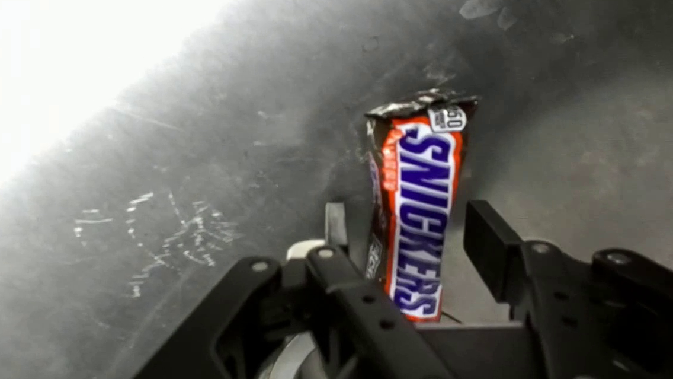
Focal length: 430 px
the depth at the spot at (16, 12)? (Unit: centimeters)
about 14.3 cm

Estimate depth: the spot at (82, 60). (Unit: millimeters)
about 149 mm

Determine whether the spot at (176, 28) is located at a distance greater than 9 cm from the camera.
yes

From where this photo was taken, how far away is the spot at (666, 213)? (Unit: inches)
about 7.1 in

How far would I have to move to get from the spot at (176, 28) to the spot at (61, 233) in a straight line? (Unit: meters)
about 0.093 m

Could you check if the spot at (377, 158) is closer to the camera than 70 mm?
no

